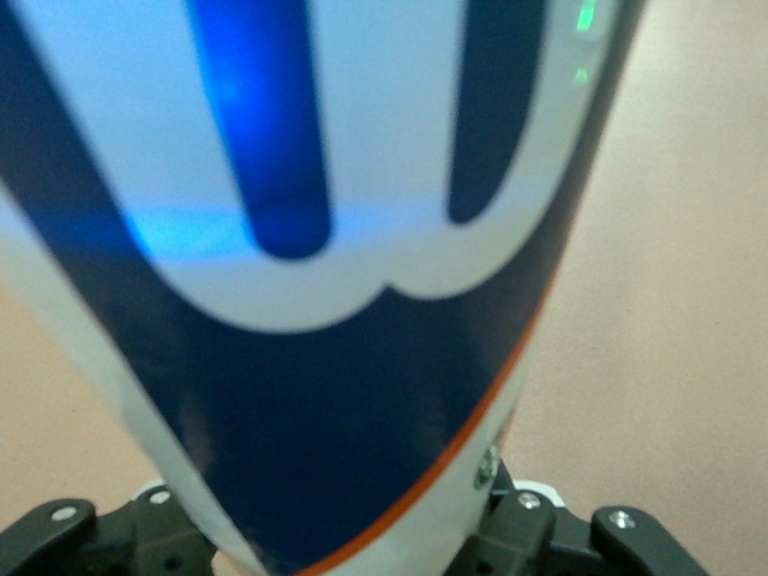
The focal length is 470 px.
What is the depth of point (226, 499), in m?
0.07
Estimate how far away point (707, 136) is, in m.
0.41
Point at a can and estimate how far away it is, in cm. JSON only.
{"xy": [360, 300], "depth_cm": 5.4}
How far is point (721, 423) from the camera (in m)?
0.20
